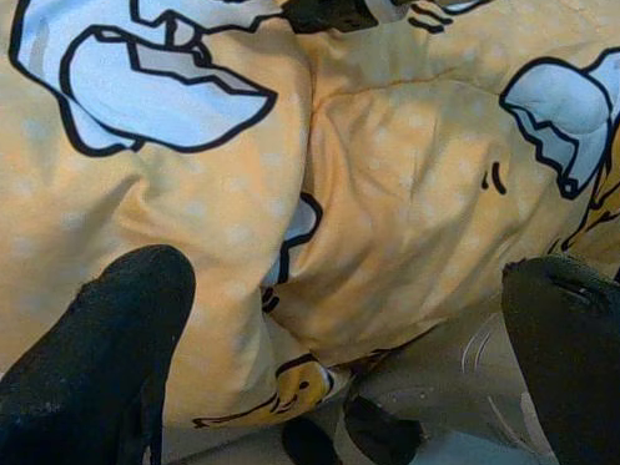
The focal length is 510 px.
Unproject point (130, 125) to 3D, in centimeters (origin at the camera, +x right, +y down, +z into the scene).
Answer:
(-9.6, -5.7, 27.0)

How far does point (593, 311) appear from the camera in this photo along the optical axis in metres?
0.08

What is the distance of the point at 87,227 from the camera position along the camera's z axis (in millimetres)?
242

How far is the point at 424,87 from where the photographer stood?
1.203 feet

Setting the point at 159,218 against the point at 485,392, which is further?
the point at 485,392

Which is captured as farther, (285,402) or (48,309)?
(285,402)

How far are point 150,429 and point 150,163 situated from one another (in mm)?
197

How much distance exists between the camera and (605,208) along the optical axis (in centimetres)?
45.5

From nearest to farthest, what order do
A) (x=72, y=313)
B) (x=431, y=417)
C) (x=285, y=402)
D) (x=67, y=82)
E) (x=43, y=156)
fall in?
(x=72, y=313), (x=43, y=156), (x=67, y=82), (x=285, y=402), (x=431, y=417)

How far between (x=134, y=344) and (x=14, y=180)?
7.83 inches

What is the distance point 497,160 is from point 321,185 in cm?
15.1

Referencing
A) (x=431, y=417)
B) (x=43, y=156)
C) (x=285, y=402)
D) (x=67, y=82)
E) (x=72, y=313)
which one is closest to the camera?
(x=72, y=313)

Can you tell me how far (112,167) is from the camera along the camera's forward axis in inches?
9.75

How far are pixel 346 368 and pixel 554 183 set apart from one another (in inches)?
8.97

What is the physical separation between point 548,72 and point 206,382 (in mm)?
336

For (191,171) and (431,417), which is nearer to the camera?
(191,171)

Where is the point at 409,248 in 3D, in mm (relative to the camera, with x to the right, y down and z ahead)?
(65, 11, 334)

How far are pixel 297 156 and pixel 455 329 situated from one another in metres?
0.23

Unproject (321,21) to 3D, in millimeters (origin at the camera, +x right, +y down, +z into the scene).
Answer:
(7, -131, 316)

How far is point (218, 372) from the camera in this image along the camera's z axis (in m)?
0.27

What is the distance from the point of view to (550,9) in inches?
16.60

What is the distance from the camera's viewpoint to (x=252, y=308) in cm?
26.2

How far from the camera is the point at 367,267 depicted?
0.33 metres
